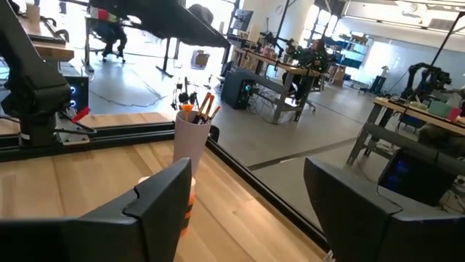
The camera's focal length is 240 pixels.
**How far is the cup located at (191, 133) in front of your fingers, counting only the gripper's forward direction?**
35.1 centimetres

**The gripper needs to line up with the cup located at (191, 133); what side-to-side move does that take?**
Left 9.2 centimetres

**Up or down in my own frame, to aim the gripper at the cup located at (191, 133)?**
Down

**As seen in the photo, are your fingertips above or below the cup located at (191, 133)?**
Below

